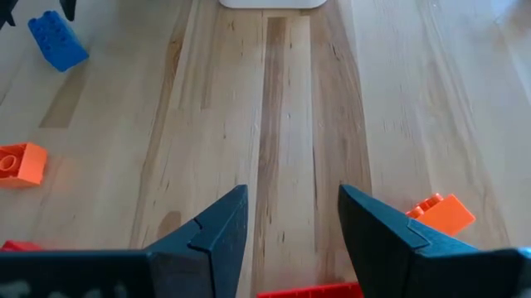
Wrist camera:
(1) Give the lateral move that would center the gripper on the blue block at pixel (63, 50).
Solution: Estimate: 21.7 cm left.
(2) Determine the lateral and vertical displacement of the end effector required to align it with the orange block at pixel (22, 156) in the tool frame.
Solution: The gripper should go 21.6 cm left and 2.7 cm down.
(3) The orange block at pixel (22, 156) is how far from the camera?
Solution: Approximately 22.2 cm.
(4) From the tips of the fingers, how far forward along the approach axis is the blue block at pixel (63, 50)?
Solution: Estimated 18.8 cm.
